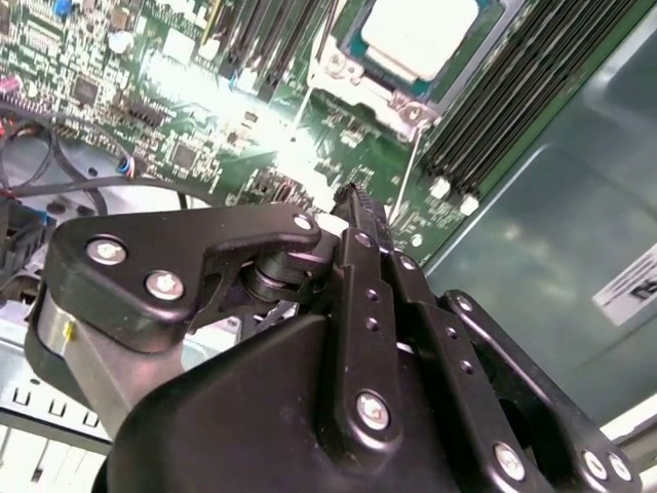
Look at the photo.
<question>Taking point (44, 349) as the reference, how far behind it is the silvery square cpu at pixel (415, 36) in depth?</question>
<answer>11.2 centimeters.</answer>
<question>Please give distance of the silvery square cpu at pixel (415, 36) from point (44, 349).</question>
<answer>18.9 centimeters.</answer>
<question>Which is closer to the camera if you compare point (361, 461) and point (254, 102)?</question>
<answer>Point (361, 461).</answer>
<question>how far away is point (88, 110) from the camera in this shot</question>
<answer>21.9 centimeters.</answer>
